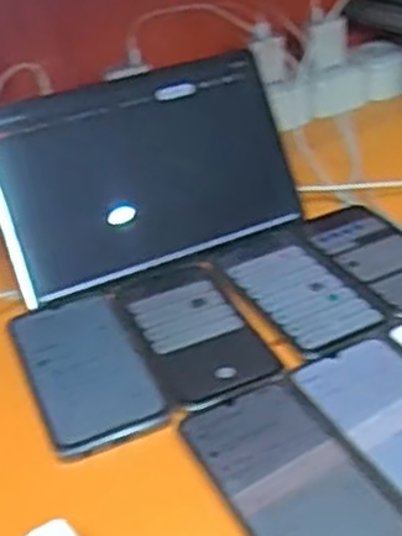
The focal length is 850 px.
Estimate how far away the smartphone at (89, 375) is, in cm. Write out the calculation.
Edges: (63, 304), (117, 441)
Real size across the line of sight ≈ 10.5 cm
Size in pixels = √((117 - 63)² + (441 - 304)²) = 147 px
Distance = focal length · real size / size in pixels = 850 · 10.5 / 147 = 60.7 cm
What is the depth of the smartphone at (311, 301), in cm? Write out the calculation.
Edges: (247, 240), (348, 338)
Real size across the line of sight ≈ 11.2 cm
Size in pixels = √((348 - 247)² + (338 - 240)²) = 141 px
Distance = focal length · real size / size in pixels = 850 · 11.2 / 141 = 67.5 cm
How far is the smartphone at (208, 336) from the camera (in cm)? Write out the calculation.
Edges: (163, 272), (227, 394)
Real size across the line of sight ≈ 10.4 cm
Size in pixels = √((227 - 163)² + (394 - 272)²) = 138 px
Distance = focal length · real size / size in pixels = 850 · 10.4 / 138 = 64.1 cm
